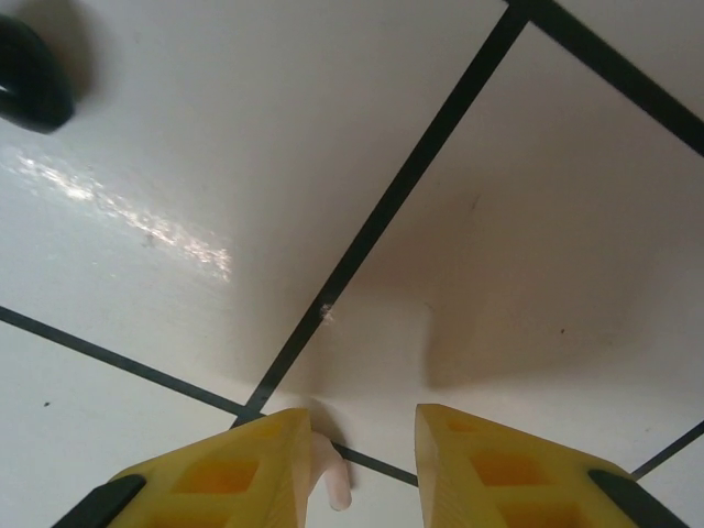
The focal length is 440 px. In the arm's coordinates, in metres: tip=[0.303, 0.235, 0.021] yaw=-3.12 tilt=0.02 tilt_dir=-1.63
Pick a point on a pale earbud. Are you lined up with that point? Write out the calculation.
Pale earbud: pixel (328, 474)
Going straight down, the gripper lands at: (360, 395)
Error right in the image ≈ -0.008 m
Error up in the image ≈ -0.023 m
Image right, in the arm's axes = (cos(yaw), sin(yaw)) = (cos(-3.12), sin(-3.12)) = (-1.000, -0.022)
Image up, in the arm's axes = (-sin(yaw), cos(yaw)) = (0.022, -1.000)
Move = error right × image right + error up × image up = -0.008 × (-1.000, -0.022) + (-0.023) × (0.022, -1.000) = (0.007, 0.023) m
Goal = tip + move = (0.303, 0.235) + (0.007, 0.023) = (0.310, 0.258) m
Distance to move = √(0.007² + 0.023²) = 0.024 m
Lined up (within 0.02 m)? 0.024 ≥ 0.02, so no
